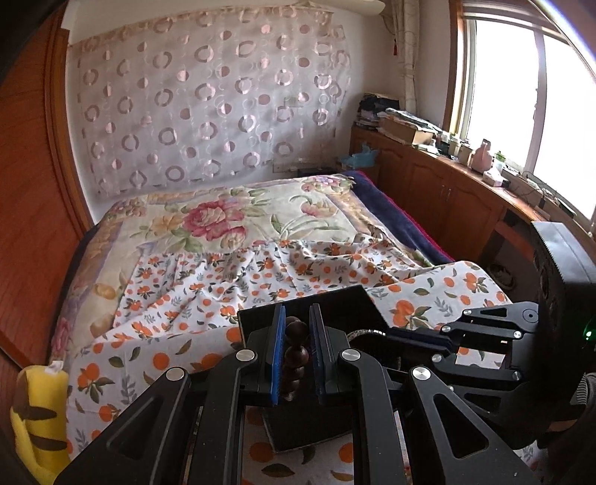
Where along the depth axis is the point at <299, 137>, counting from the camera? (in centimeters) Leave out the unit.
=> 177.5
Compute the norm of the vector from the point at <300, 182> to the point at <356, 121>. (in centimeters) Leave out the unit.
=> 120.0
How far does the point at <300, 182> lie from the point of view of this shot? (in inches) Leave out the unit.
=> 47.1
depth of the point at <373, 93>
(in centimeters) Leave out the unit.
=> 167.5
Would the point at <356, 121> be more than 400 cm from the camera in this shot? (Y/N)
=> N
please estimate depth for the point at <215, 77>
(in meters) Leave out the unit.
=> 1.241
